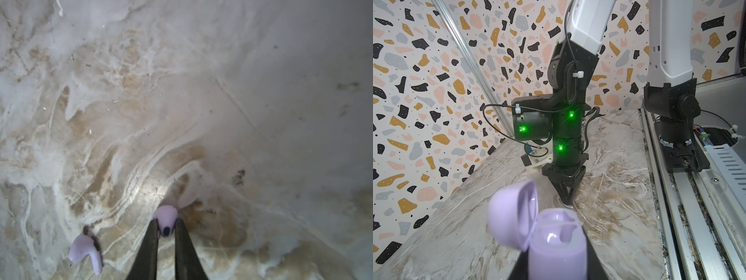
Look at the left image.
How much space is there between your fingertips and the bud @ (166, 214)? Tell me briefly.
The distance separating the bud @ (166, 214) from the fingertips is 7 millimetres.
